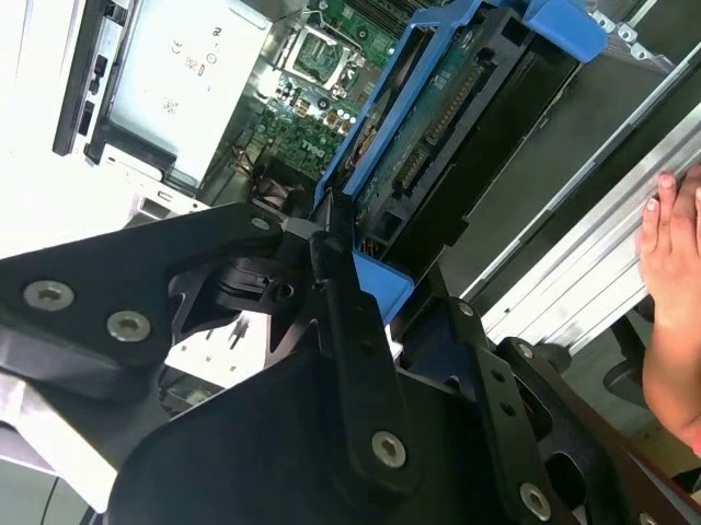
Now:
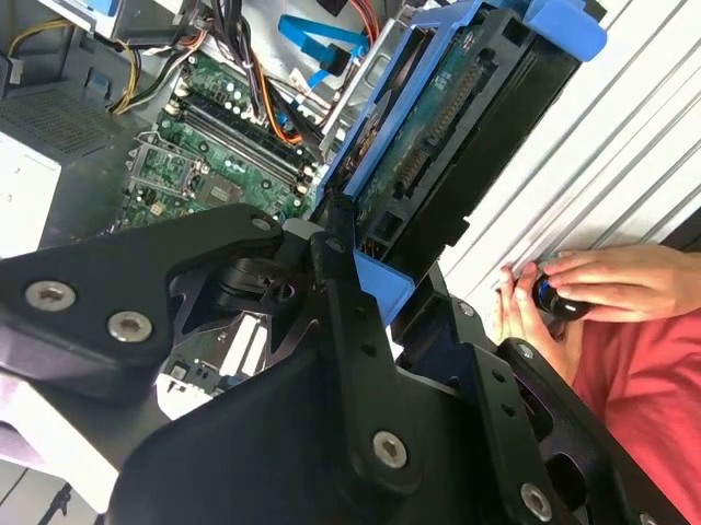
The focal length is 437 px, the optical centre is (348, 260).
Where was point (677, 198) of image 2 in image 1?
out of view
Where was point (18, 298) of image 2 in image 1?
on the gripper
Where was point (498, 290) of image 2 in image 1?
[657, 197]
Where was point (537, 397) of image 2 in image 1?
on the gripper
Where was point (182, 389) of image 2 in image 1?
hidden
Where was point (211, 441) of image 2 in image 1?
on the gripper
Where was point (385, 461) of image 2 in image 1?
on the gripper
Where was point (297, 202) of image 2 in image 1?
hidden
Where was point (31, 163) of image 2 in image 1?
[236, 20]
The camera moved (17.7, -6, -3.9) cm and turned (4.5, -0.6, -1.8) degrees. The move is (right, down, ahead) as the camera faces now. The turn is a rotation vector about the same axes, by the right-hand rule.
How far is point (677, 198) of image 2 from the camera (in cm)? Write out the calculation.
In image 1: out of view, so can't triangulate
Estimated depth ≈ 46.8 cm
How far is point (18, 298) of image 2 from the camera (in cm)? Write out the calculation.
In image 1: it moves with the camera, so can't triangulate
Estimated depth ≈ 6.2 cm
